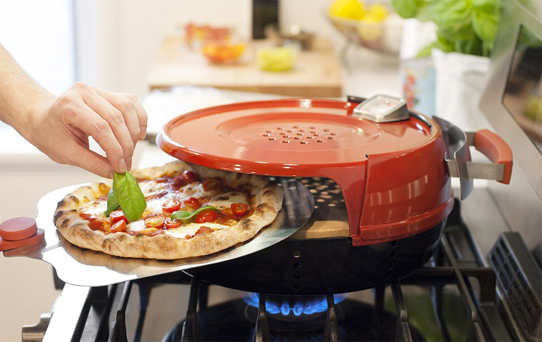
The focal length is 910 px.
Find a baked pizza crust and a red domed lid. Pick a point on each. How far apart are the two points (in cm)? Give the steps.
Baked pizza crust: pixel (168, 241), depth: about 106.0 cm
Red domed lid: pixel (284, 137), depth: about 121.2 cm
Gap in the image plane: about 18.8 cm
Depth gap = 121.2 - 106.0 = 15.2 cm
Total distance = sqrt(gap in the image plane^2 + depth gap^2) = sqrt(18.8^2 + 15.2^2) = 24.2 cm
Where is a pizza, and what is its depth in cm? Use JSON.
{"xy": [165, 199], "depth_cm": 120.4}
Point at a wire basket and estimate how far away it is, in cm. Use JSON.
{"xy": [372, 32], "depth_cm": 251.9}
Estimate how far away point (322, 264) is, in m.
1.123
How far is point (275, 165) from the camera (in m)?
1.086
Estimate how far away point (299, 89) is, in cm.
237.7
